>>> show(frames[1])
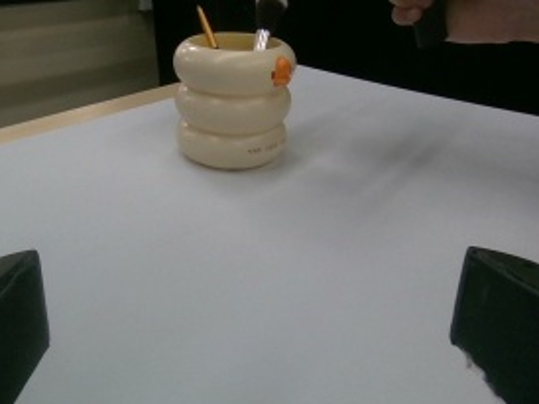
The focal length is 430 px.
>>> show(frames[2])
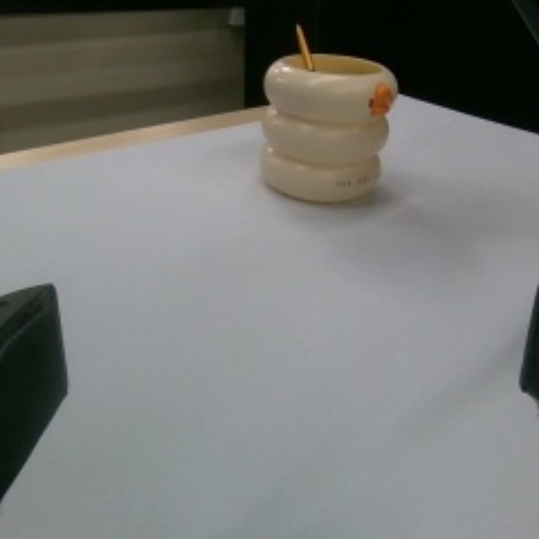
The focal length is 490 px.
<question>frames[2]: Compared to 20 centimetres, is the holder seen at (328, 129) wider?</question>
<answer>no</answer>
